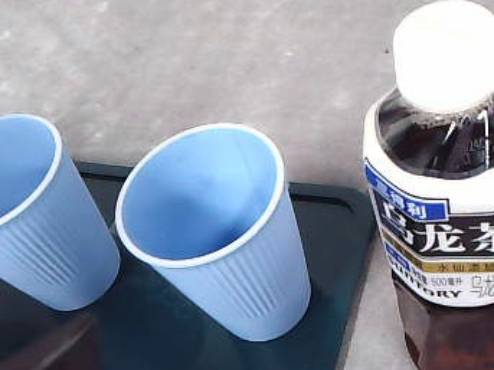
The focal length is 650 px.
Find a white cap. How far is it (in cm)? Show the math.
Position in the image: (447, 42)
Endpoints: (445, 0), (450, 112)
Span in the image = √((450 − 445)² + (112 − 0)²) = 112 px
Actual span ≈ 3.5 cm
Distance from the camera = focal length × actual span / span in the image = 650 × 3.5 / 112 = 20.3 cm
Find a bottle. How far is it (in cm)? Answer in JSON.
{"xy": [455, 154], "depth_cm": 19.7}
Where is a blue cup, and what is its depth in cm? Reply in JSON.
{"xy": [2, 193], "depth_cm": 38.6}
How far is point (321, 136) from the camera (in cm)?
45.1
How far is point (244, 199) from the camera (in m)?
0.36
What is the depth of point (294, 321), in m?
0.36
